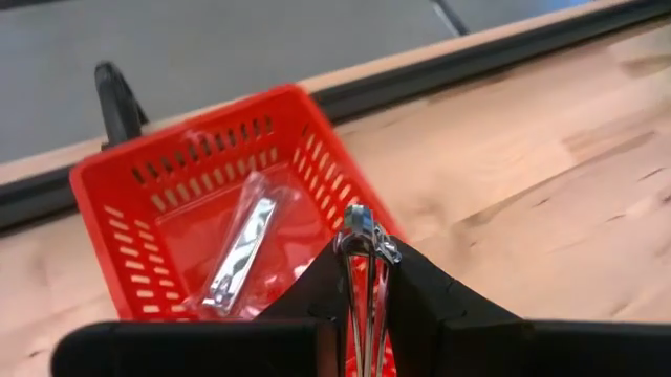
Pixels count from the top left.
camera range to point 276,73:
43.0 in
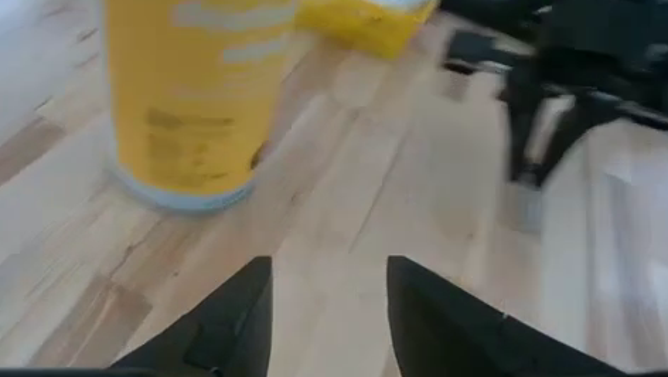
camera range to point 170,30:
8.1 in
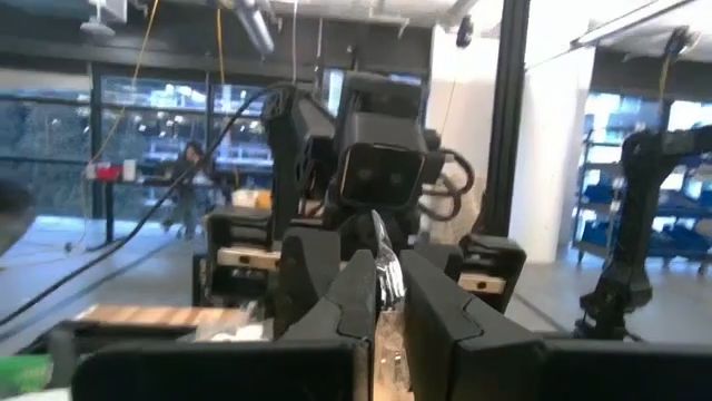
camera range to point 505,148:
23.6 in
